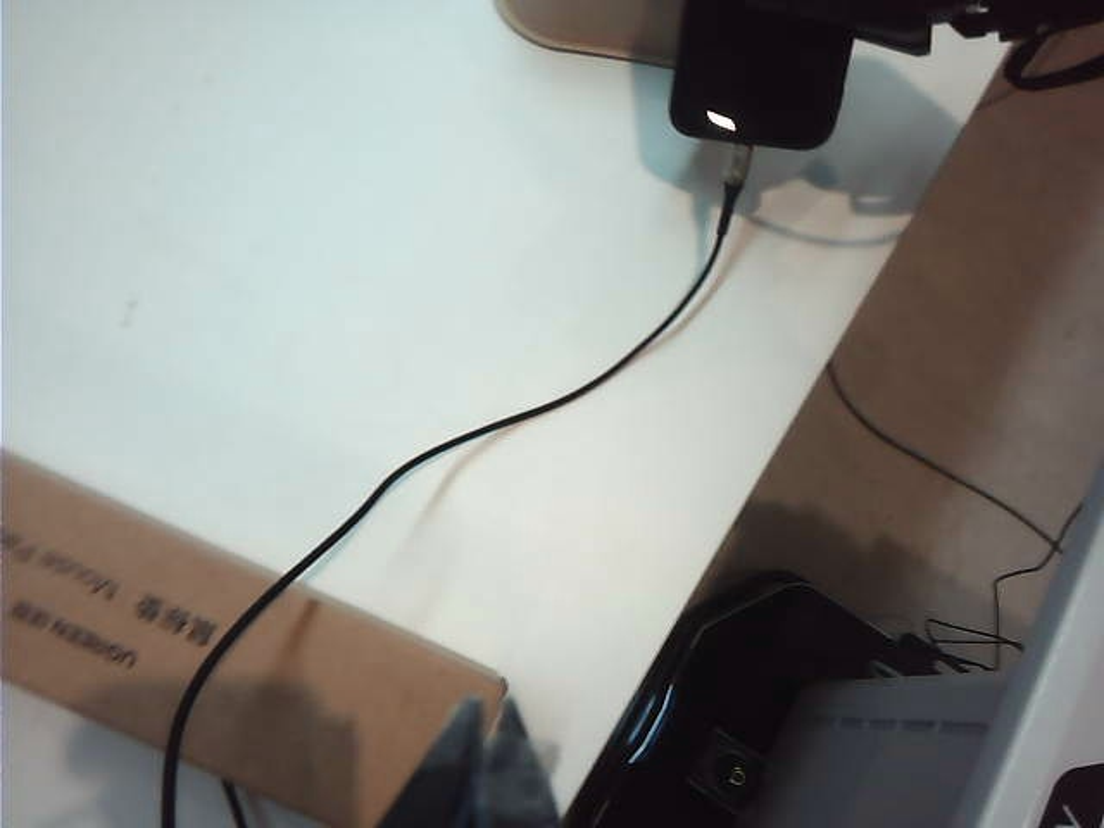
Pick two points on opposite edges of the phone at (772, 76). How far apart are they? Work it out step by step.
Actual size: about 9.0 cm
Edge pixels: (677, 62), (843, 87)
Size in pixels = sqrt((843 - 677)^2 + (87 - 62)^2) = 168 px
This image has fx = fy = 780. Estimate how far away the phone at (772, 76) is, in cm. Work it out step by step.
Distance = focal length * actual size / size in pixels = 780 * 9.0 / 168 = 41.8 cm
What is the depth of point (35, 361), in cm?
35.7
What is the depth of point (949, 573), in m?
1.202
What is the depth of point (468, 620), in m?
0.356
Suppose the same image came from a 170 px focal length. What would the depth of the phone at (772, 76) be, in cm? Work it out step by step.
Distance = focal length * actual size / size in pixels = 170 * 9.0 / 168 = 9.1 cm
